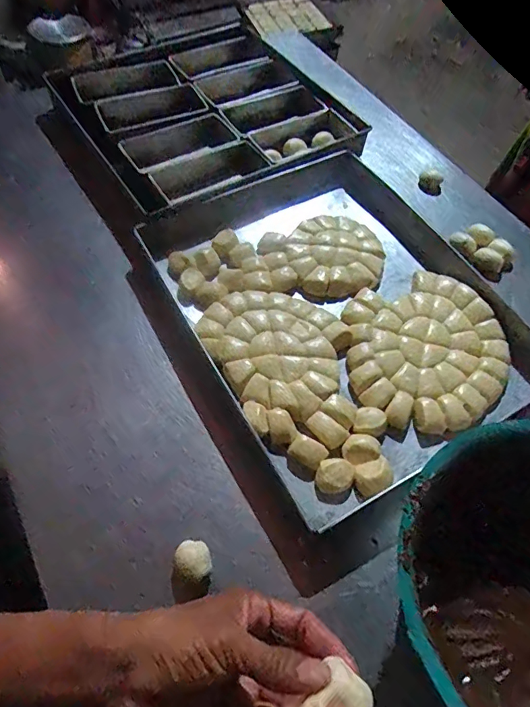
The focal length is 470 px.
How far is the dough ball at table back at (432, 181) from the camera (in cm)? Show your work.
Edge pixels: (431, 169), (431, 196)
Actual span ≈ 4.9 cm
Apparent span = 196 - 169 = 27 px
Depth = focal length * actual span / apparent span = 470 * 4.9 / 27 = 85.3 cm
